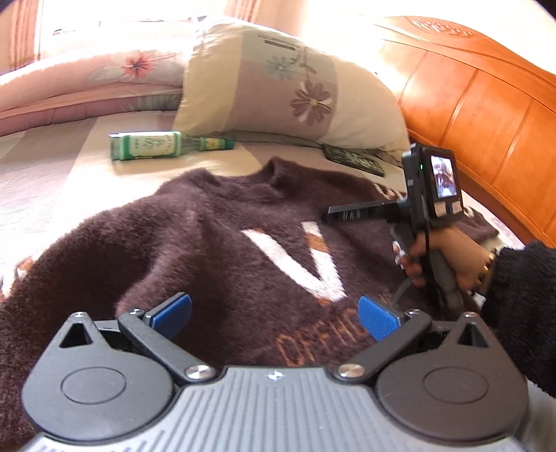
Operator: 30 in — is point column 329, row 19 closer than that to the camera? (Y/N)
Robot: N
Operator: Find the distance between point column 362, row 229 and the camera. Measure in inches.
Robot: 15.1 in
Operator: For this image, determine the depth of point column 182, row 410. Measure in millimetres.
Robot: 48 mm
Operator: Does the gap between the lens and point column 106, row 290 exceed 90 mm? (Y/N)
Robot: Y
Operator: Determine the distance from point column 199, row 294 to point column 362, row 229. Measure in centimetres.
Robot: 27.4 cm
